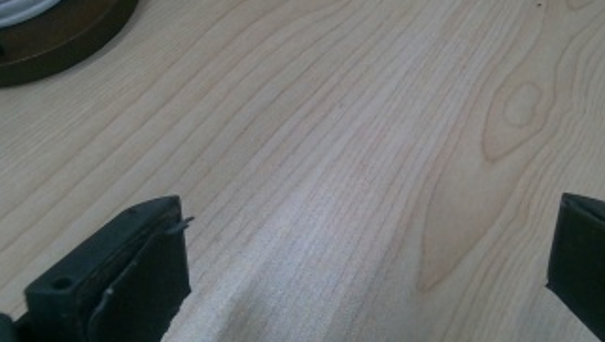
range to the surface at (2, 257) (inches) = 5
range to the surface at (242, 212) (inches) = 6
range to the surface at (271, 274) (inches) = 5
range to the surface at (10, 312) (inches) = 5
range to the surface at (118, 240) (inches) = 3
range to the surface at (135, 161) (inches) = 6
